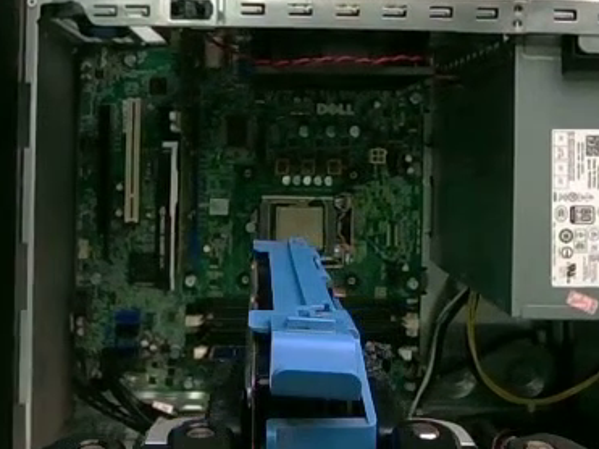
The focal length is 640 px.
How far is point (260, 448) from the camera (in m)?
0.13
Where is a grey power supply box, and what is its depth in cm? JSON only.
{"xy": [554, 178], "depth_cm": 31.2}
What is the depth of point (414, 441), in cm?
11.1
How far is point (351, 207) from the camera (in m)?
0.45
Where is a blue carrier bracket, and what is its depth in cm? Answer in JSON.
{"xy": [320, 448], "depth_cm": 12.3}
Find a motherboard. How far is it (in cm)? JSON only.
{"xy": [213, 152], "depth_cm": 45.2}
